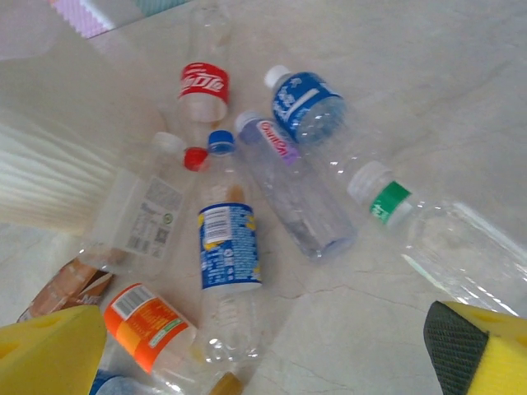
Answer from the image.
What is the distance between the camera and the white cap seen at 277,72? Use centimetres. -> 35.3
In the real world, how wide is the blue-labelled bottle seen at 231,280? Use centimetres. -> 5.3
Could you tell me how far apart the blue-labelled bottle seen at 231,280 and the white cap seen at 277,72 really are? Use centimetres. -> 22.6
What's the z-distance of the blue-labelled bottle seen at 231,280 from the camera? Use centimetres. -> 28.3
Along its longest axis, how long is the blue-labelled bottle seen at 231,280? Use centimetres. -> 23.0
